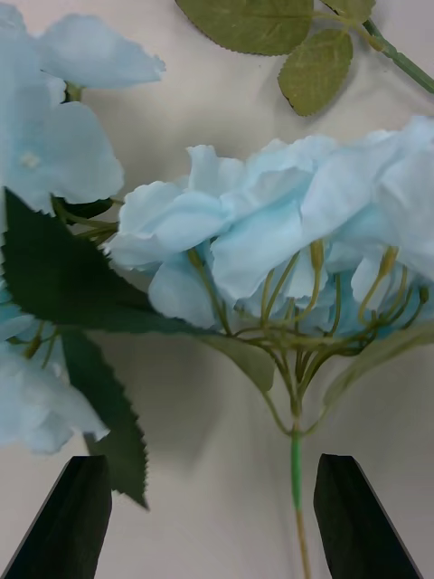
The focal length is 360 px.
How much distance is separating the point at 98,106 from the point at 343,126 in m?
0.138

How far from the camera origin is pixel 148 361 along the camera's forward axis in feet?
0.608

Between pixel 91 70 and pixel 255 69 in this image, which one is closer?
pixel 91 70

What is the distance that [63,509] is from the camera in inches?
3.65

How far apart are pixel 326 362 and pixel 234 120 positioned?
14.1 cm

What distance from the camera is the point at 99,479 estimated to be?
10.9cm

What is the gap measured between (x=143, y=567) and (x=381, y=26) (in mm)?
322

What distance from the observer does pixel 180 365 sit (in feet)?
0.607

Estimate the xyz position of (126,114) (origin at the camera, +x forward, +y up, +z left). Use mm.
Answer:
(198, 99, 50)

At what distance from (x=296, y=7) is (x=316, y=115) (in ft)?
0.185

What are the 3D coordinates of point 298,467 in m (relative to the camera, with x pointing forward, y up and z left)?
(0.180, -0.091, -0.043)

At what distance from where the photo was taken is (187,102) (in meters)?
0.199

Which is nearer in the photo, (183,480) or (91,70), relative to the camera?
(91,70)

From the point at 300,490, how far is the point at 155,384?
91 millimetres

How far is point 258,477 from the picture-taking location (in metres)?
0.179

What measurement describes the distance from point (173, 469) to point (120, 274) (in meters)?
0.105

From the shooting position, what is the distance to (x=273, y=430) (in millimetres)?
182

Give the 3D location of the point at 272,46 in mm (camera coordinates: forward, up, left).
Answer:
(199, 138, -33)

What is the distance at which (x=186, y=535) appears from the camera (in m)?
0.177

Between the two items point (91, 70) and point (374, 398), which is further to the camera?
point (374, 398)

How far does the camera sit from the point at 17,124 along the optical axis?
0.107m
